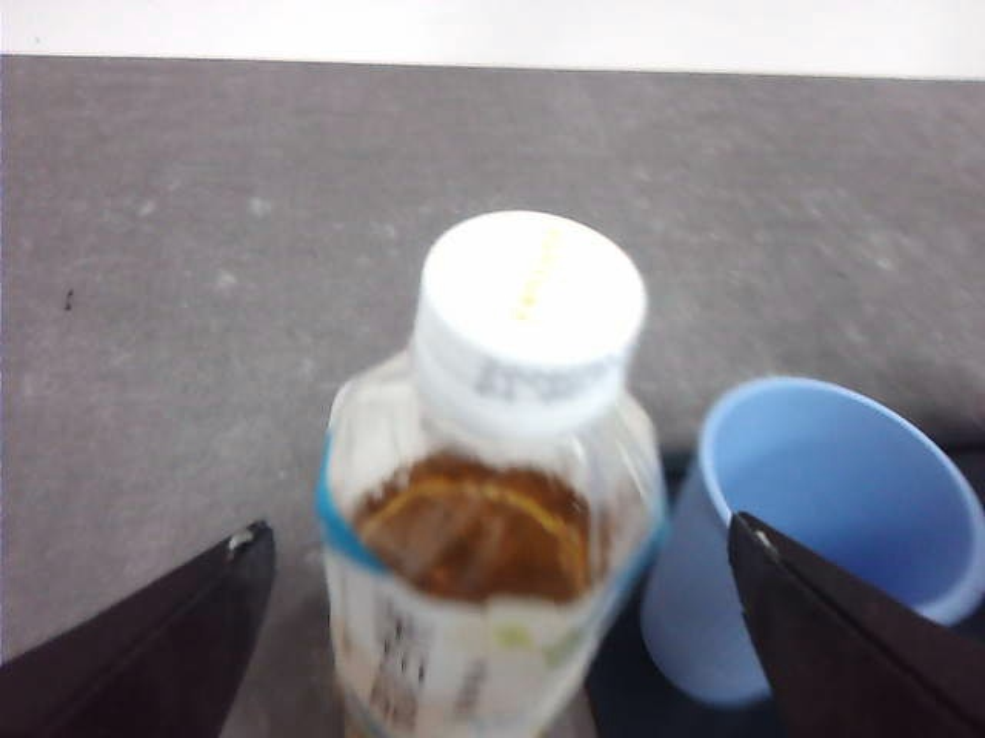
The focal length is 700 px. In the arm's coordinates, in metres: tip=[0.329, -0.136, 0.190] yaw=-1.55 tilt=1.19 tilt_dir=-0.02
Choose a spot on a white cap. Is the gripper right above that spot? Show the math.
White cap: pixel (531, 302)
Where the gripper would land: (510, 538)
Error right in the picture ≈ -0.001 m
Error up in the picture ≈ 0.012 m
Picture right, in the arm's axes = (cos(yaw), sin(yaw)) = (cos(-1.55), sin(-1.55)) = (0.021, -1.000)
Picture up, in the arm's axes = (-sin(yaw), cos(yaw)) = (1.000, 0.021)
Move = error right * picture right + error up * picture up = -0.001 * (0.021, -1.000) + 0.012 * (1.000, 0.021) = (0.012, 0.001) m
New position = tip + move = (0.329, -0.136) + (0.012, 0.001) = (0.341, -0.135) m
Distance to move = sqrt(0.012^2 + 0.001^2) = 0.012 m
Lined up (within 0.02 m)? 0.012 < 0.02, so yes
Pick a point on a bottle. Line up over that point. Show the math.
Bottle: pixel (493, 523)
Where the gripper would land: (510, 538)
Error right in the picture ≈ -0.003 m
Error up in the picture ≈ -0.002 m
Picture right, in the arm's axes = (cos(yaw), sin(yaw)) = (cos(-1.55), sin(-1.55)) = (0.021, -1.000)
Picture up, in the arm's axes = (-sin(yaw), cos(yaw)) = (1.000, 0.021)
Move = error right * picture right + error up * picture up = -0.003 * (0.021, -1.000) + (-0.002) * (1.000, 0.021) = (-0.002, 0.003) m
New position = tip + move = (0.329, -0.136) + (-0.002, 0.003) = (0.327, -0.133) m
Distance to move = sqrt((-0.002)^2 + 0.003^2) = 0.004 m
Lined up to begin with (within 0.02 m)? 0.004 < 0.02, so yes
